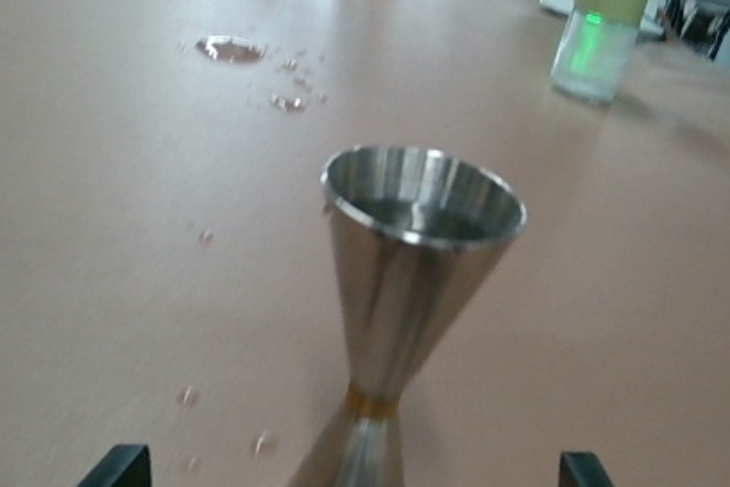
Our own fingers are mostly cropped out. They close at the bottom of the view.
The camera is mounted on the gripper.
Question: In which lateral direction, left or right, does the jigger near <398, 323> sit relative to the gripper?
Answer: Right

